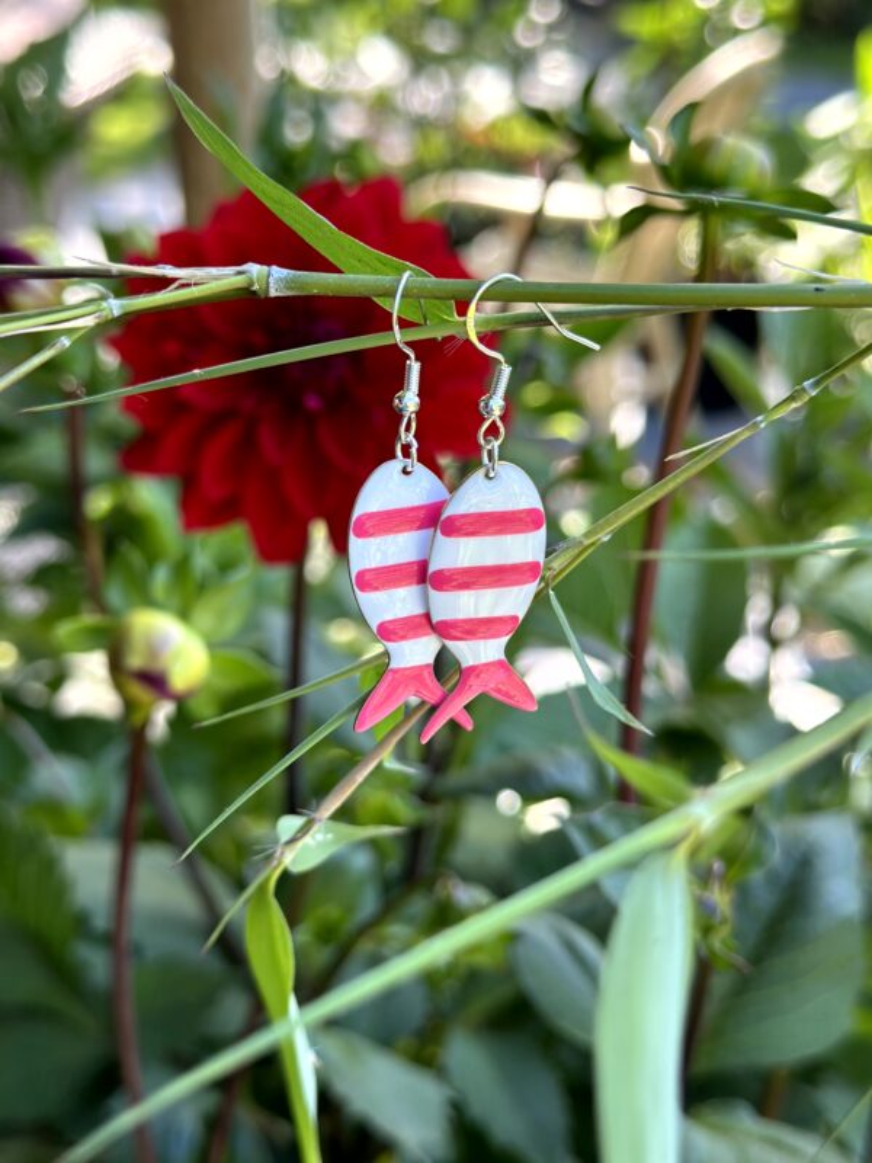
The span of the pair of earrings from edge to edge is 1 inch.
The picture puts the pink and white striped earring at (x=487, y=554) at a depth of 10 inches.
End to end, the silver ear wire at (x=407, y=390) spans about 1 inch.
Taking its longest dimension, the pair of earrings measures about 2 inches.
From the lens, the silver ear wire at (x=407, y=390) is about 10 inches away.
